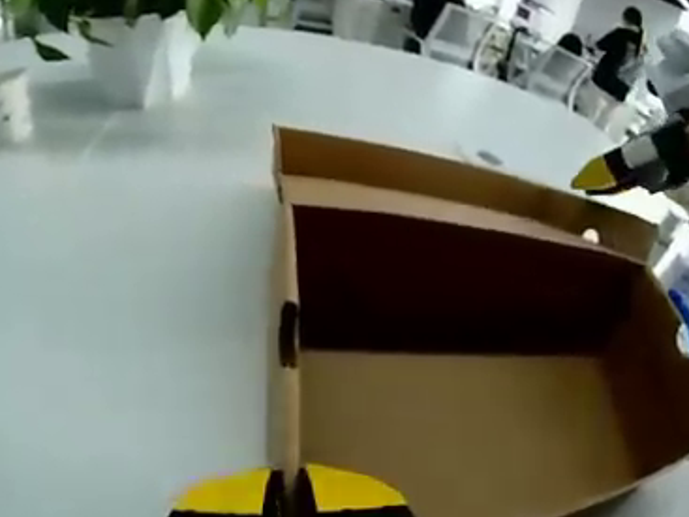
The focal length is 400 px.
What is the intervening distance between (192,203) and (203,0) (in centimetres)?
19.9

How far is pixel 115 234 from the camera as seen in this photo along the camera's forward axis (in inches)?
10.66

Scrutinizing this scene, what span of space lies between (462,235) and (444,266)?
2.1 centimetres

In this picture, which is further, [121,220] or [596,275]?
[121,220]

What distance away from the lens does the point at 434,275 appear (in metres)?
0.223

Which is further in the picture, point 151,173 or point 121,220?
point 151,173

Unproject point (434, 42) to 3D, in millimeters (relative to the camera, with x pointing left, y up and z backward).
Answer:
(-638, 1441, -2336)

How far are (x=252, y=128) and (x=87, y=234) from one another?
23.4 centimetres

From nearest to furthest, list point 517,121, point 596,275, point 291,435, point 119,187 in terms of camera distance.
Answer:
point 291,435, point 596,275, point 119,187, point 517,121

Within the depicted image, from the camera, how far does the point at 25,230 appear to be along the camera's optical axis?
251 mm

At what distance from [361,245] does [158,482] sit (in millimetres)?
160

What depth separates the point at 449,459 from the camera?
0.646ft

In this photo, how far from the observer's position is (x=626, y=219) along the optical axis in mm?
292

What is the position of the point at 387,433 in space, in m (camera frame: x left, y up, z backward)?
(-0.026, -0.094, -0.202)

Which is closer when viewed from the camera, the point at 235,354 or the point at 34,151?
the point at 235,354

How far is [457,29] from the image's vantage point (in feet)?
7.504

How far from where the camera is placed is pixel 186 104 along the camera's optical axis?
45.9 centimetres

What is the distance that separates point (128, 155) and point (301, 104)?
0.249 metres

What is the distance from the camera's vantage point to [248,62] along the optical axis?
0.623m

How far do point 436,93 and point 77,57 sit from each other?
27.82 inches

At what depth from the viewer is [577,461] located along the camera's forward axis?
21.0 centimetres

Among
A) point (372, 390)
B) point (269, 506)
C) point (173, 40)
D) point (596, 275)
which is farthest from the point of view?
point (173, 40)

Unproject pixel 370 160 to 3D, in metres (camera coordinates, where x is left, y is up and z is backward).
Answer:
(-0.024, 0.086, -0.343)
